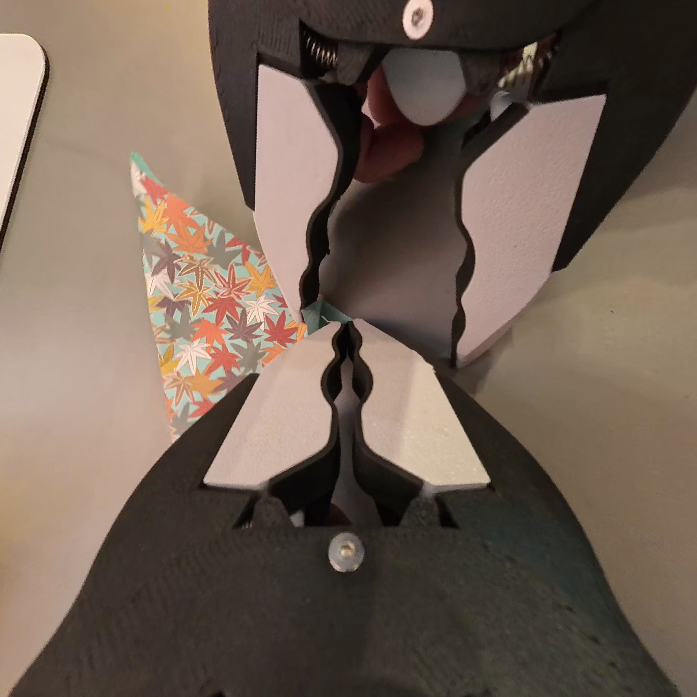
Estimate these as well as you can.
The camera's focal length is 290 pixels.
camera proximity the spot at 551,40 vs the spot at 129,286:
The spot at 551,40.
camera proximity the spot at 622,268 vs the spot at 294,474:
The spot at 294,474.
camera proximity the spot at 322,158 vs the spot at 435,497:
The spot at 435,497.
